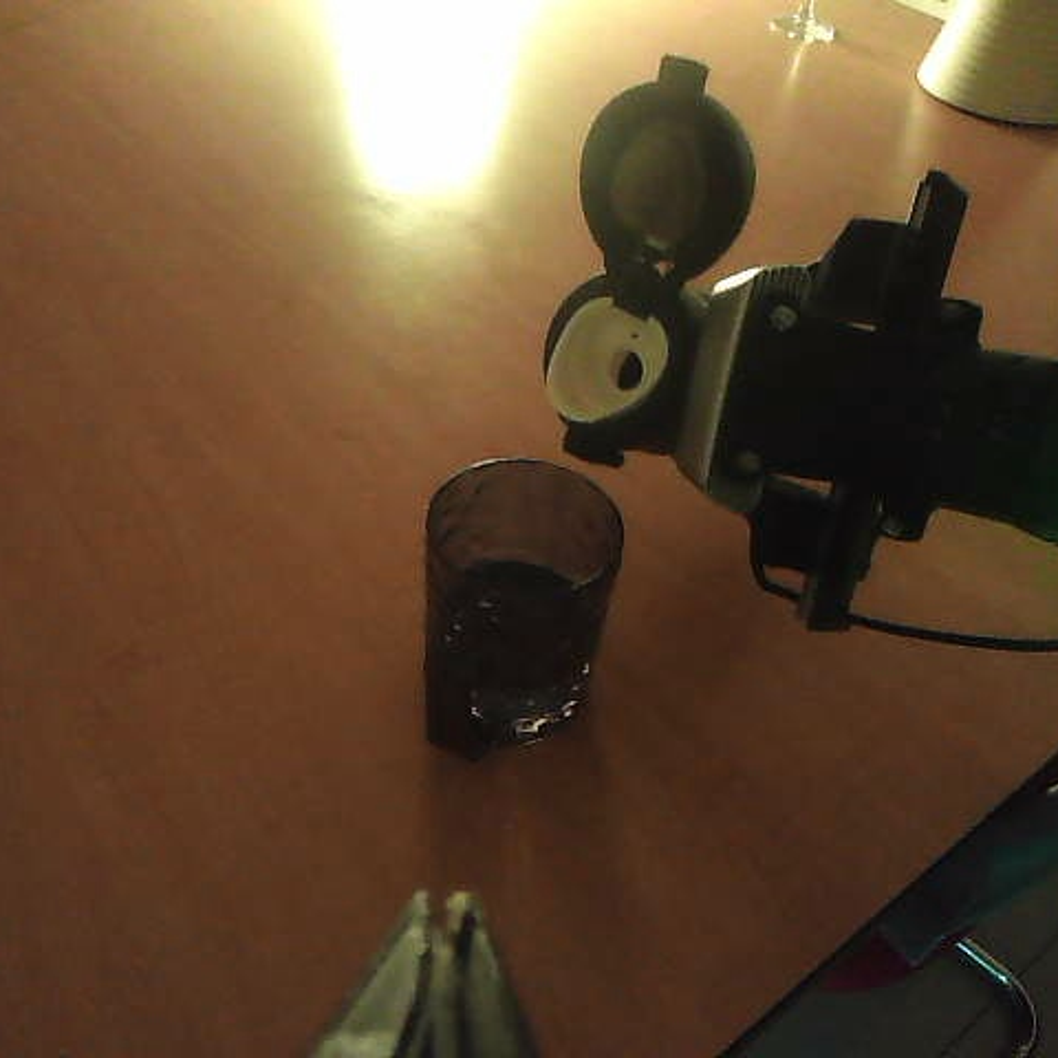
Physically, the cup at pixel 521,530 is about 11.9cm in length.
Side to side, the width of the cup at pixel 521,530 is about 6.9cm.
